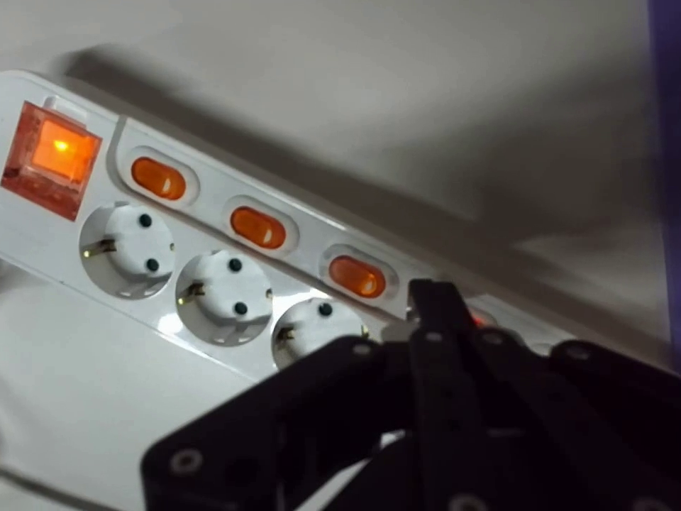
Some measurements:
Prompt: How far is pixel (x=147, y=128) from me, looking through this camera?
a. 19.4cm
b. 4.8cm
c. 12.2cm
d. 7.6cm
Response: a.

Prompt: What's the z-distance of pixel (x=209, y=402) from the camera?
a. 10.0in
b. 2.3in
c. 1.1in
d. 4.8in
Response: a.

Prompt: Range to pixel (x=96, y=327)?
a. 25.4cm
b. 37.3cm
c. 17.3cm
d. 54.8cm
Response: a.

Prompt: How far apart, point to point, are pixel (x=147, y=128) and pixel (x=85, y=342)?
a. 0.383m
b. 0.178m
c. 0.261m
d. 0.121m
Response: d.

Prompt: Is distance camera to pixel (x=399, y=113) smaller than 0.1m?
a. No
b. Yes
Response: a.

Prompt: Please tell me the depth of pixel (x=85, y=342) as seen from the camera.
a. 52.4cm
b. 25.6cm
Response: b.

